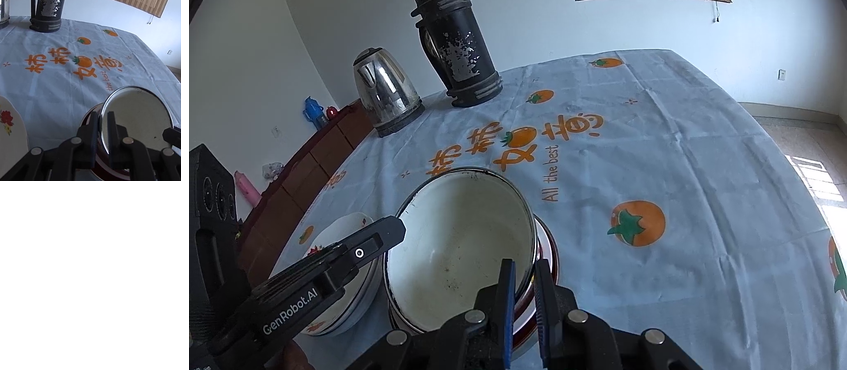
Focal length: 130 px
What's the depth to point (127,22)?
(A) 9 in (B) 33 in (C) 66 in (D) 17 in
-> C
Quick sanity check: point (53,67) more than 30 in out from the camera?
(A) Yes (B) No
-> B
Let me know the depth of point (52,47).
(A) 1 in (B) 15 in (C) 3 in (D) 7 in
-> B
